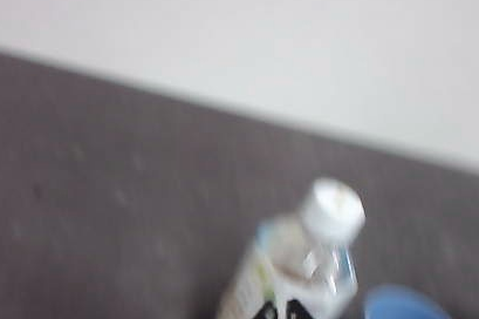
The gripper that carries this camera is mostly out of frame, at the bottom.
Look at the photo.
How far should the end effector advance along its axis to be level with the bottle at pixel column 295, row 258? About 6.2 inches, forward only.
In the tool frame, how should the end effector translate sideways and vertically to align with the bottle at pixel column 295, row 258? It's 0.2 inches to the right and 2.7 inches down.
